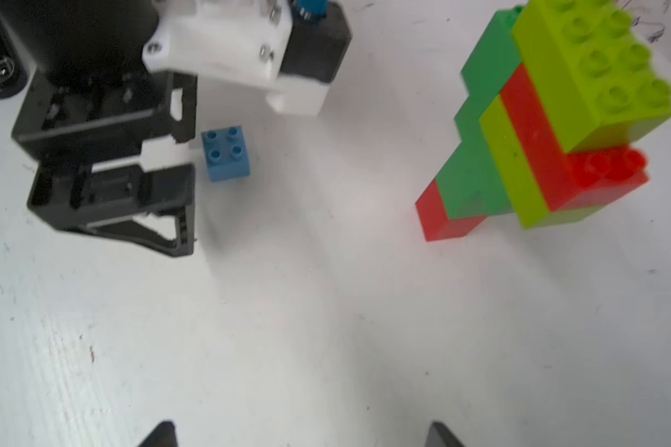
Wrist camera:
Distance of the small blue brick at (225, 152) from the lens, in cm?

28.1 centimeters

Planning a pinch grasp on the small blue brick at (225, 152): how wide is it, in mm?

32 millimeters

